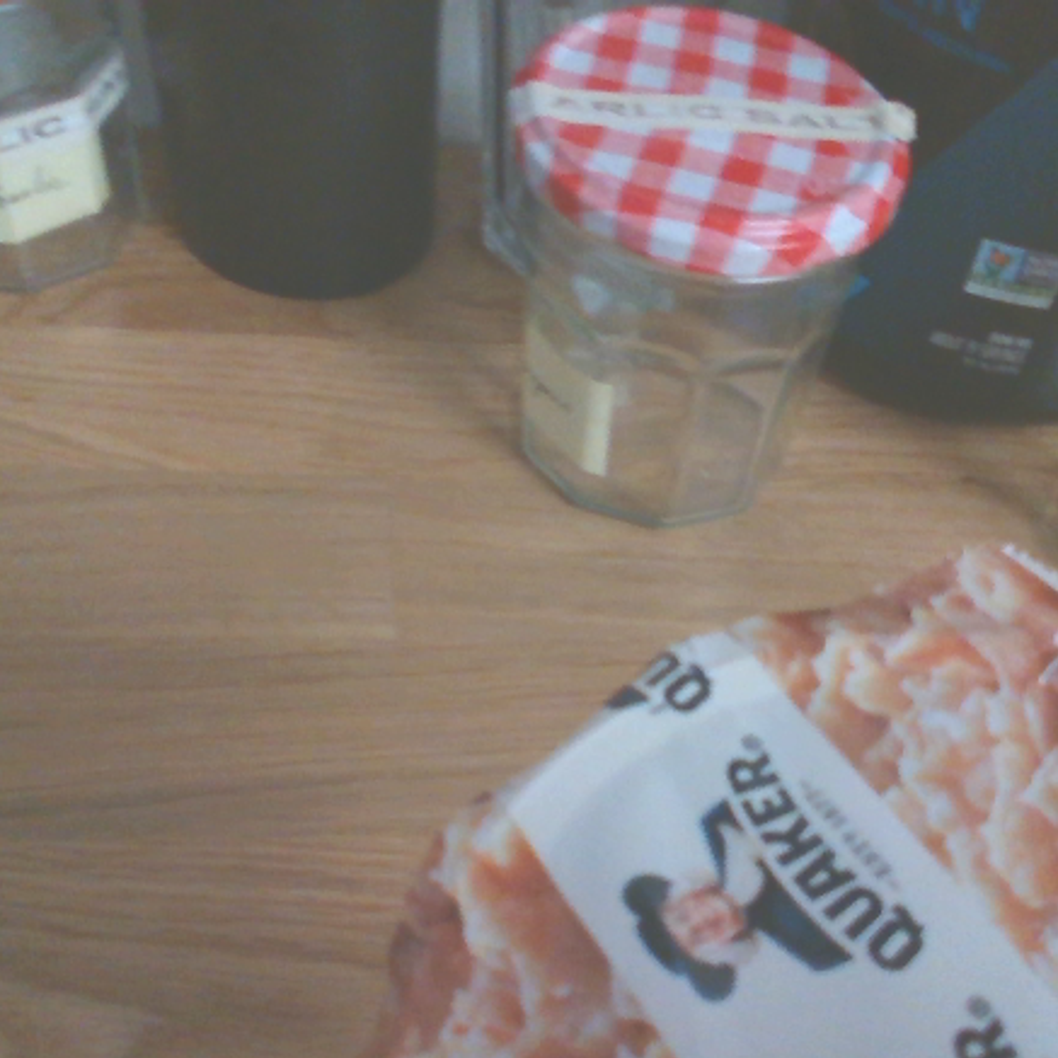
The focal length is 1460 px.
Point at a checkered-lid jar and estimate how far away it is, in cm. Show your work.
Location: (703, 139)
Endpoints: (518, 78), (897, 204)
Size in pixels = √((897 - 518)² + (204 - 78)²) = 399 px
Physical size ≈ 8.3 cm
Depth = focal length × physical size / size in pixels = 1460 × 8.3 / 399 = 30.4 cm
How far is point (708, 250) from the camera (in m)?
0.291
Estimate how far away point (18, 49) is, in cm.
34.4
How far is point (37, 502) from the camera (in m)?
0.346
